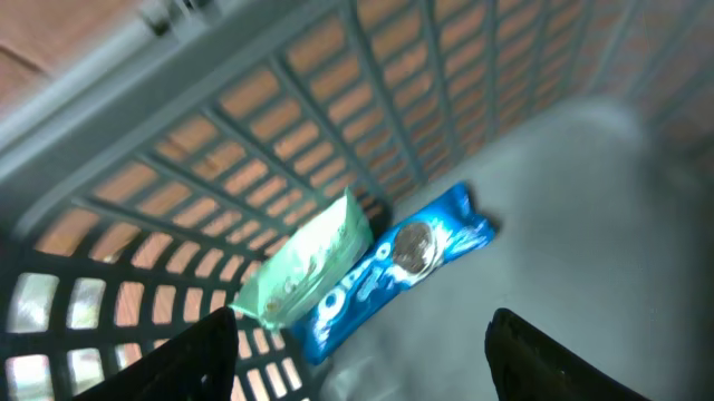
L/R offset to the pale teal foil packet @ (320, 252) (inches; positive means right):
-1.1
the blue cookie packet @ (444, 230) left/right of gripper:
right
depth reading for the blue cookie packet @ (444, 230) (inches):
11.6
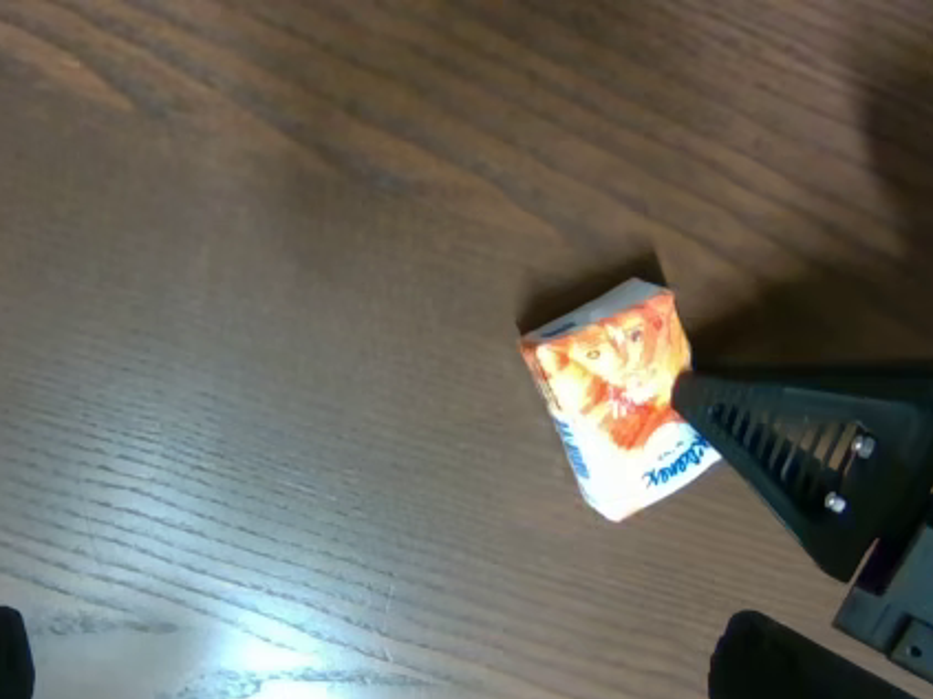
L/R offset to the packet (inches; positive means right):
3.3
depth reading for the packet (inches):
9.6
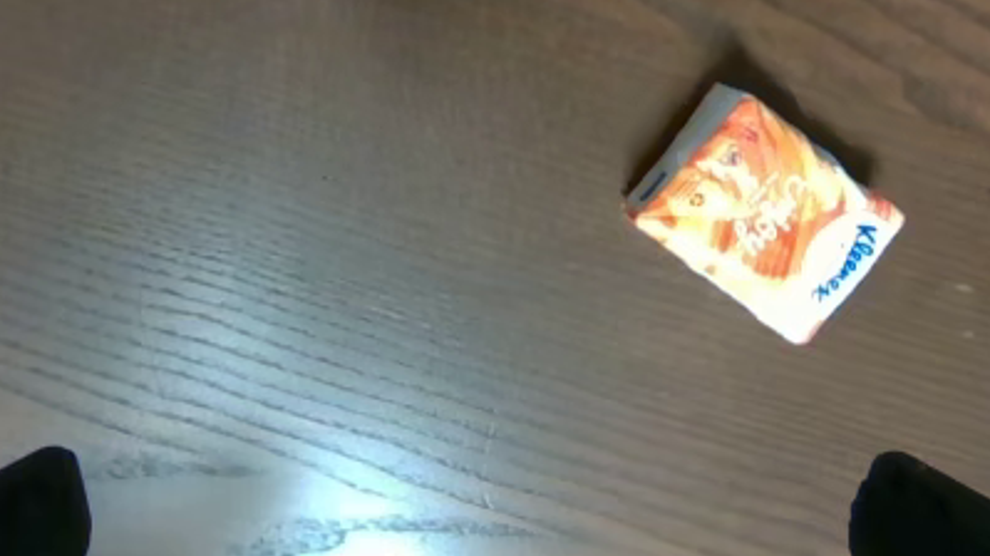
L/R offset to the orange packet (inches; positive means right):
3.4
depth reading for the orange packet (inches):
9.7
